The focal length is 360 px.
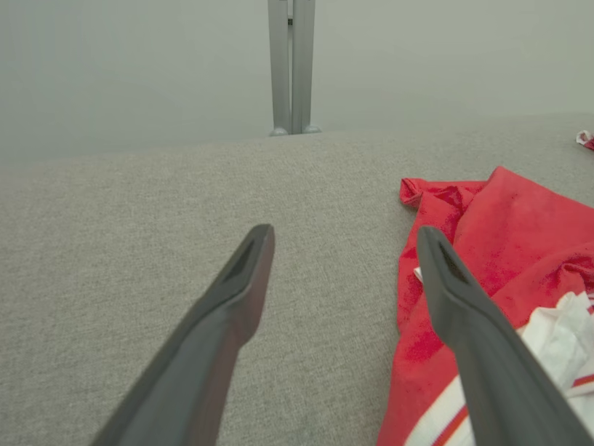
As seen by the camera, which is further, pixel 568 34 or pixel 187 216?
pixel 568 34

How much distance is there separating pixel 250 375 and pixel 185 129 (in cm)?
58.0

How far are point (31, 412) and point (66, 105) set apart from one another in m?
0.573

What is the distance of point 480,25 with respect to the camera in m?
0.667

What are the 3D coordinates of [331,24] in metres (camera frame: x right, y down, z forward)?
(0.060, -0.348, 0.612)

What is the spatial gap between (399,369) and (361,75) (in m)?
0.640

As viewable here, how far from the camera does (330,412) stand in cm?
17.2

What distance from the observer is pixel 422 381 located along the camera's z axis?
0.149 metres

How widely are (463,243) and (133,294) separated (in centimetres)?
20.1

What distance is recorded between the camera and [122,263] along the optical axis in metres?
0.245

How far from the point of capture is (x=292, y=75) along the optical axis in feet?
2.159

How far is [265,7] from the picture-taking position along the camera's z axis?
0.578 m

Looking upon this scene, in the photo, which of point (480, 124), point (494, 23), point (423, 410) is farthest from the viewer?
point (494, 23)

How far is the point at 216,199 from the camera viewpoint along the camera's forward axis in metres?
0.299

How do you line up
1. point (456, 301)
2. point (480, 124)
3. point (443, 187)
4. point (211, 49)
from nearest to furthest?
point (456, 301)
point (443, 187)
point (480, 124)
point (211, 49)

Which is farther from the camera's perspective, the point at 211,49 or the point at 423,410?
the point at 211,49

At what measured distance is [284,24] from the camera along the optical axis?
59.9 centimetres

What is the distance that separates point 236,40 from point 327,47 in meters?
0.160

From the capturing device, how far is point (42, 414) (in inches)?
6.86

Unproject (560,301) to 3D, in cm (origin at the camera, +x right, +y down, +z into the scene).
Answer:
(13.5, 4.0, 16.8)

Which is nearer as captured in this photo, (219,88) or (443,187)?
(443,187)

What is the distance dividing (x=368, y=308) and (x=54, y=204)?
26.0 centimetres

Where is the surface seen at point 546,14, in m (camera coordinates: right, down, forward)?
(0.523, -0.441, 0.679)
